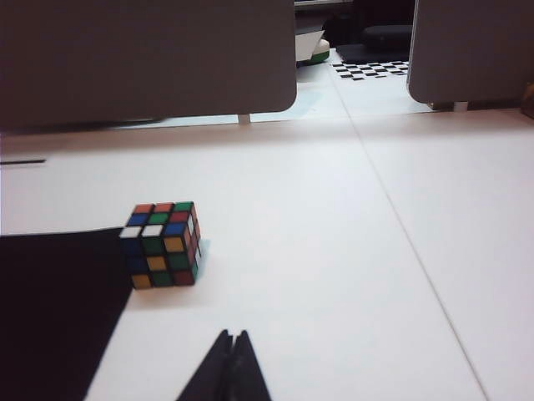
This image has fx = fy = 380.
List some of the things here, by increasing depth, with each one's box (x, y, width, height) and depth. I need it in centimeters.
- Rubik's cube: [119, 201, 82, 88]; 32.6 cm
- black mat: [0, 229, 131, 172]; 34.6 cm
- gray divider panel: [408, 0, 126, 103]; 63.7 cm
- gray divider panel: [0, 0, 296, 128]; 65.4 cm
- black and white checkerboard: [331, 61, 78, 19]; 101.2 cm
- black mat: [336, 44, 74, 20]; 117.0 cm

